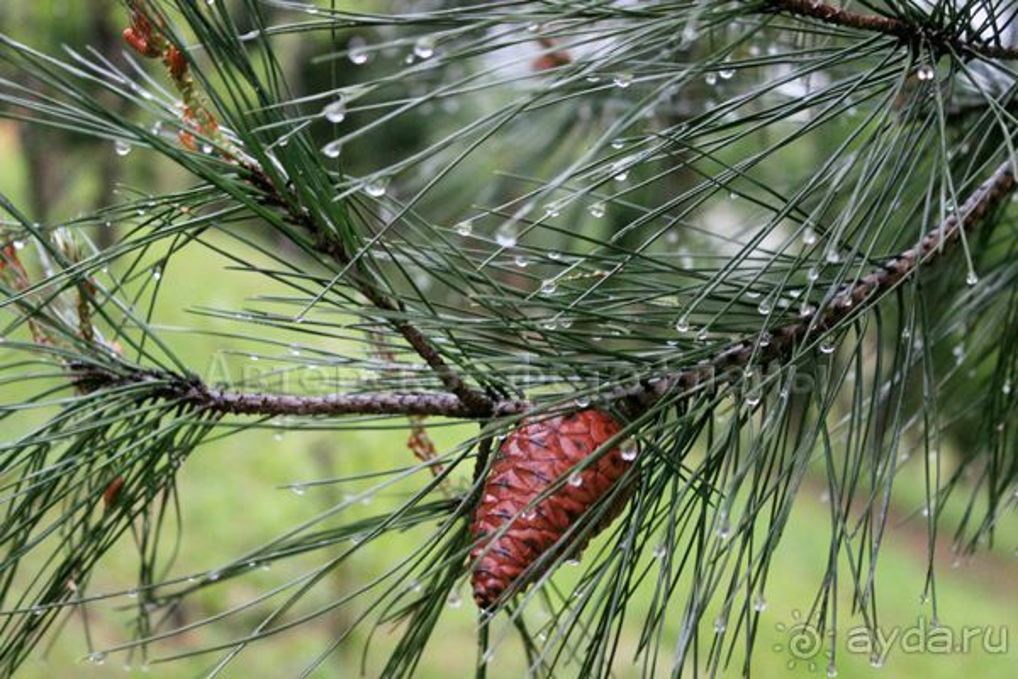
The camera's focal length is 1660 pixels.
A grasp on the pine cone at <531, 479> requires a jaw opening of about 43 mm.
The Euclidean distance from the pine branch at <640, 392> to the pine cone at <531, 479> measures 51 mm.
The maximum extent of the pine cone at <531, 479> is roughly 79 mm.
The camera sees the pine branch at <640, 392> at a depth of 594 mm.
